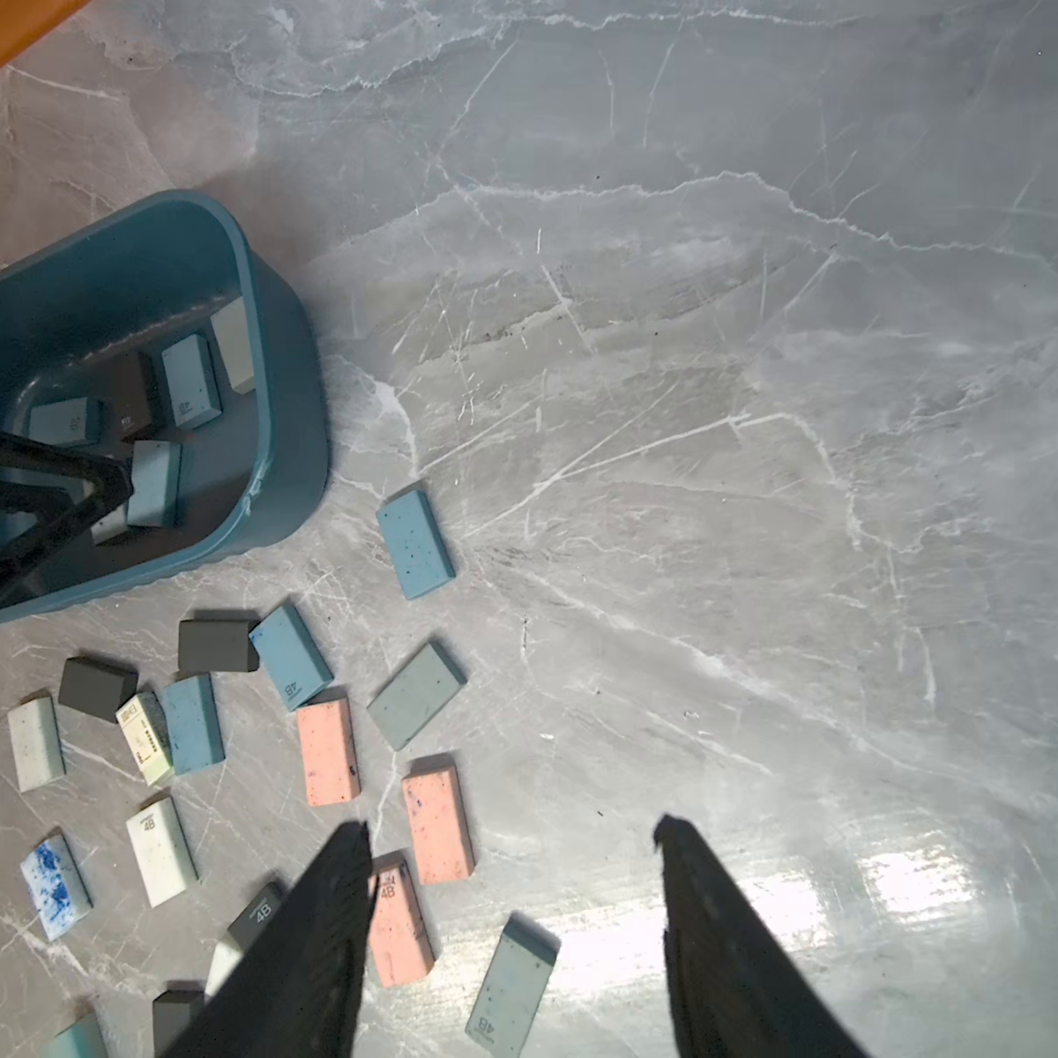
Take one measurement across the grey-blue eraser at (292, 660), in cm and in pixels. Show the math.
True size ≈ 4.5 cm
Edge pixels: (267, 616), (312, 694)
Size in pixels = sqrt((312 - 267)^2 + (694 - 616)^2) = 90 px
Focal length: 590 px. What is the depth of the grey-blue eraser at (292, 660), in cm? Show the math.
Distance = focal length * true size / size in pixels = 590 * 4.5 / 90 = 29.5 cm
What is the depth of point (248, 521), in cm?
25.5
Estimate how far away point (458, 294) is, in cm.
30.4
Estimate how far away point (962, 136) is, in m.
0.246
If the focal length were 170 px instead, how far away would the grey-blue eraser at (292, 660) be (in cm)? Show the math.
Distance = focal length * true size / size in pixels = 170 * 4.5 / 90 = 8.5 cm
